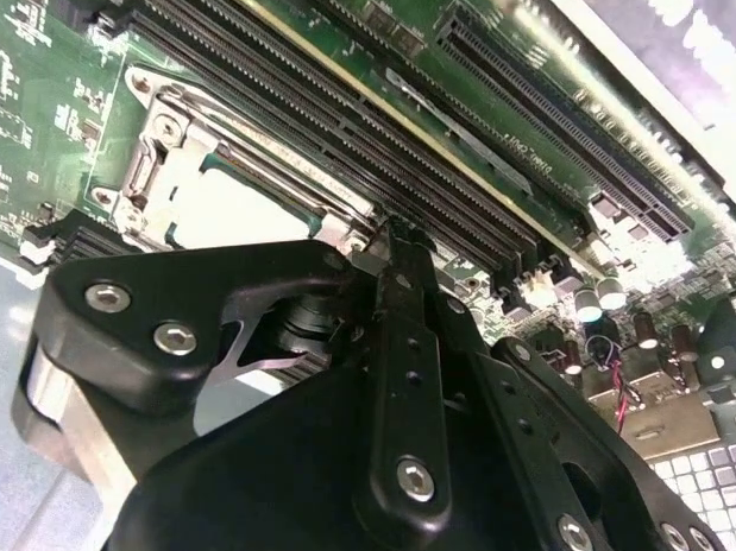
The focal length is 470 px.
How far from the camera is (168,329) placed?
0.234 feet

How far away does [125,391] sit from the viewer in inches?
2.64

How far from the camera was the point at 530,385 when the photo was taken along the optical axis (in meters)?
0.10

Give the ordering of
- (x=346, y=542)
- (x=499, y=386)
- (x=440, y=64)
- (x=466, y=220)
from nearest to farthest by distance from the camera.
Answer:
(x=346, y=542) < (x=499, y=386) < (x=440, y=64) < (x=466, y=220)

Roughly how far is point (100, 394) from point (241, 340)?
30mm

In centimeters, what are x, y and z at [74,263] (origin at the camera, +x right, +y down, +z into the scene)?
(-4.6, -0.2, 7.3)

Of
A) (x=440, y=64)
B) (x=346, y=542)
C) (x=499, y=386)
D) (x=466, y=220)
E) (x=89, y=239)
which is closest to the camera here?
(x=346, y=542)

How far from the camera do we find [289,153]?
145 millimetres

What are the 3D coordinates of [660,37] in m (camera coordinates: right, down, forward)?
(0.029, -0.024, 0.047)

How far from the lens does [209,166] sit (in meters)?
0.15

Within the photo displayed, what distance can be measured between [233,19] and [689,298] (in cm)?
16.7

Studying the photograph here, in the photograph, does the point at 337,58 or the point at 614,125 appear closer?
the point at 337,58

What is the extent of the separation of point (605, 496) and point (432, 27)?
108 millimetres

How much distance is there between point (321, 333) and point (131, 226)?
0.344ft

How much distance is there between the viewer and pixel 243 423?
67 mm

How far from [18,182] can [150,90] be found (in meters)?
0.08

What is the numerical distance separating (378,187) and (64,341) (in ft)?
0.33

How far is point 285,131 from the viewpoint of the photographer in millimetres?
139

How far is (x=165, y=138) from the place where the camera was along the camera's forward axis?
143 millimetres

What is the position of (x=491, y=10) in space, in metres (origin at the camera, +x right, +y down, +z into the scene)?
(0.029, -0.062, 0.109)

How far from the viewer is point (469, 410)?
9.0cm

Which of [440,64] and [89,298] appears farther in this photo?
[440,64]

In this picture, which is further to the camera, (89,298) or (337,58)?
(337,58)
